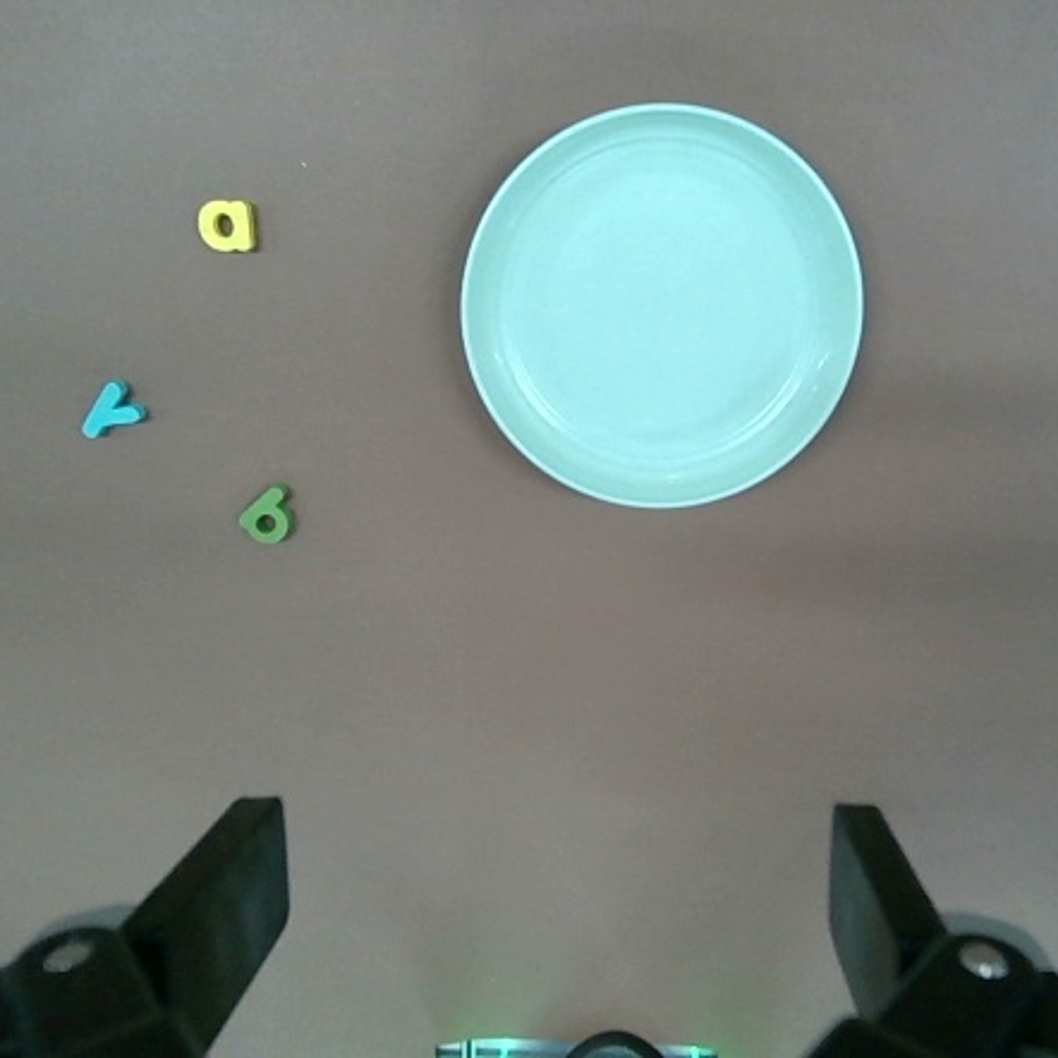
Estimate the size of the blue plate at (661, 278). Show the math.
Physical span ≈ 19.7 cm
Edges: (661, 106), (661, 506)
Span in pixels = 506 − 106 = 400 px
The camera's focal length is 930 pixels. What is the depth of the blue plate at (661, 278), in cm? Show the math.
Distance from the camera = focal length × physical span ÷ span in pixels = 930 × 19.7 ÷ 400 = 45.8 cm
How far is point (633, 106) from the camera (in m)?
0.449
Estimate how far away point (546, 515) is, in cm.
51.7
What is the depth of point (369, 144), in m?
0.454
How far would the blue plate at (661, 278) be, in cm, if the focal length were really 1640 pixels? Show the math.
Distance from the camera = focal length × physical span ÷ span in pixels = 1640 × 19.7 ÷ 400 = 80.8 cm
